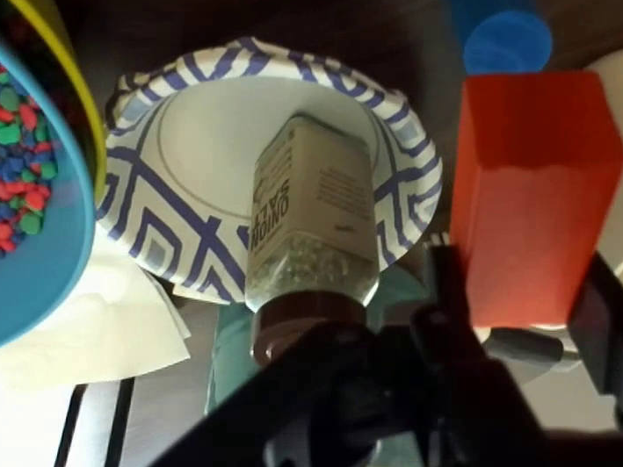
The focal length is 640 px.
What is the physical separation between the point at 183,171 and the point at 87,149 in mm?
88

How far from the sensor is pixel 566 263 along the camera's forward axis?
5.76 inches

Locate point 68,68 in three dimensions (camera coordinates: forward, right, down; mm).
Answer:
(201, -71, -49)

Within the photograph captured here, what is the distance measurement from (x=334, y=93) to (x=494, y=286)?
15.1cm

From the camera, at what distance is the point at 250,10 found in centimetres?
25.4

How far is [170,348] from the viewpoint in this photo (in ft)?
1.323

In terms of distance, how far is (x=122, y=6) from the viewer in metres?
0.256

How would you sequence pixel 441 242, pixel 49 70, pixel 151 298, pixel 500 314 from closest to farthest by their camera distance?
pixel 500 314 < pixel 49 70 < pixel 441 242 < pixel 151 298

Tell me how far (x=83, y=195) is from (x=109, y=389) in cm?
30.5

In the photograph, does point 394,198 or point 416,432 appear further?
point 394,198

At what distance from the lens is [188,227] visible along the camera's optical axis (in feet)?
1.069

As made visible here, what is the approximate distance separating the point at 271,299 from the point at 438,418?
0.148m

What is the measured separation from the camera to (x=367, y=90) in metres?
0.235

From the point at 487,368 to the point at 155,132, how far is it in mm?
224

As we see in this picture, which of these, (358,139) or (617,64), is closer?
(617,64)

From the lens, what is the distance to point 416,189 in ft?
0.922

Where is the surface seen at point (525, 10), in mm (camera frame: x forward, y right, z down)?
(184, 64, -67)

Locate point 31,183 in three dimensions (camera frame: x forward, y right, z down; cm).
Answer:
(25.2, -10.1, -1.9)

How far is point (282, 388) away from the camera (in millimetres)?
107

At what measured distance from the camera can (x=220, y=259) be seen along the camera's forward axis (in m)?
0.332

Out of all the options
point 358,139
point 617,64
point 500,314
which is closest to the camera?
point 500,314

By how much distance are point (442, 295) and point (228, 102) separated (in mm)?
175
